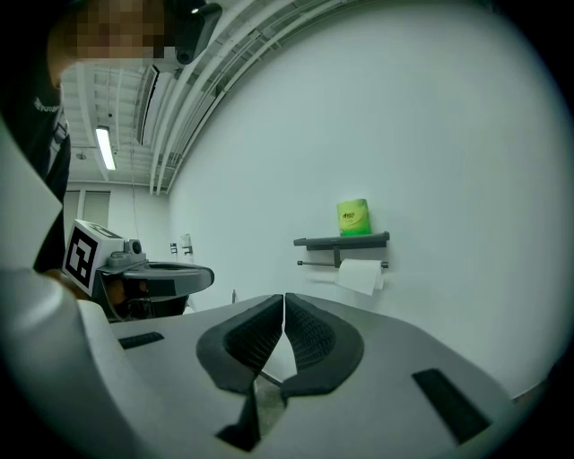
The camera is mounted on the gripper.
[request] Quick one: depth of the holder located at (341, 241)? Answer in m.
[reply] Somewhere near 0.359 metres.
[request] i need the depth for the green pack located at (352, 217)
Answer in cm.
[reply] I'd say 34.8 centimetres.
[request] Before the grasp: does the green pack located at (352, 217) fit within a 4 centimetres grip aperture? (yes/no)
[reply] no
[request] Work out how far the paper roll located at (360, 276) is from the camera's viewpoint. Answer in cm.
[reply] Roughly 32.3 centimetres.
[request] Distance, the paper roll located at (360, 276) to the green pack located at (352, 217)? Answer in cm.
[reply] That's roughly 16.2 centimetres.
